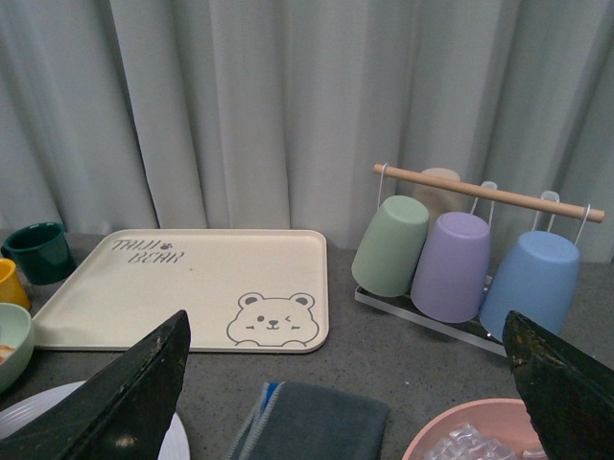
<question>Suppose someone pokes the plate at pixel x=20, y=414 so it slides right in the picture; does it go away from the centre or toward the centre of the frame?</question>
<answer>toward the centre</answer>
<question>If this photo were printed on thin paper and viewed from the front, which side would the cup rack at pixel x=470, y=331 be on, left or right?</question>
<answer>right</answer>
